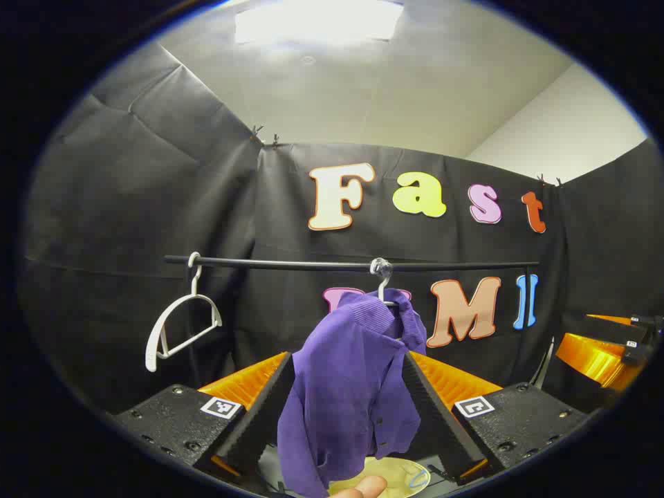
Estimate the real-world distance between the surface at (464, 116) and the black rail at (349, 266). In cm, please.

approx. 222.8 centimeters

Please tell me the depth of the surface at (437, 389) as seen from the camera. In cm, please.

approx. 8.1 centimeters

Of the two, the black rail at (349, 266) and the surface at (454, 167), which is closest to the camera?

the black rail at (349, 266)

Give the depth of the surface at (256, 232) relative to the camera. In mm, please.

approx. 778 millimeters

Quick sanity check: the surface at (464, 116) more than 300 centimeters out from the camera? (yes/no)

no

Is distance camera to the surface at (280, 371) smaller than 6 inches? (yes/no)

yes

